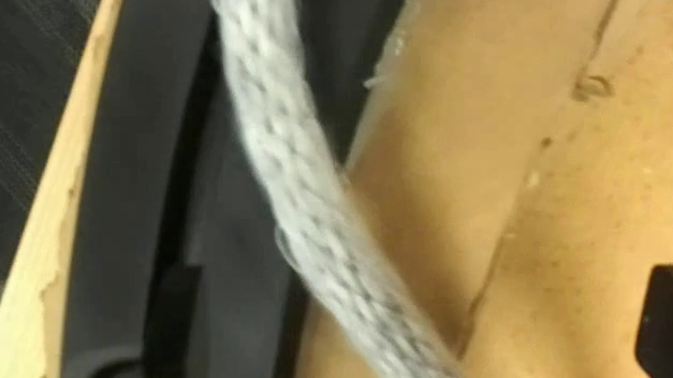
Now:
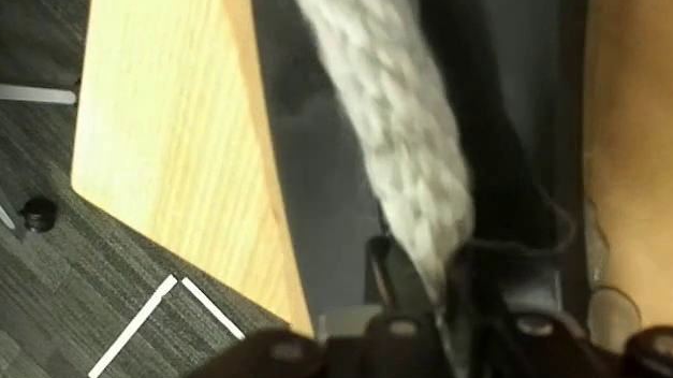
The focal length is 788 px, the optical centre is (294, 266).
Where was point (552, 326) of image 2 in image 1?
on the gripper
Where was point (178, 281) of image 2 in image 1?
out of view
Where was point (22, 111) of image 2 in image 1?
out of view
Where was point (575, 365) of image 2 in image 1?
on the gripper
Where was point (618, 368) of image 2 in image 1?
on the gripper
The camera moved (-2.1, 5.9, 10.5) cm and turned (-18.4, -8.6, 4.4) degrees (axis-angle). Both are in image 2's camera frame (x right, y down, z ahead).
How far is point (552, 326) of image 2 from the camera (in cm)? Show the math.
Match in image 1: it moves with the camera, so can't triangulate
Estimated depth ≈ 12.8 cm
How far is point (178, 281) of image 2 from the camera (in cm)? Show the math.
Match in image 1: out of view, so can't triangulate
Estimated depth ≈ 142.8 cm
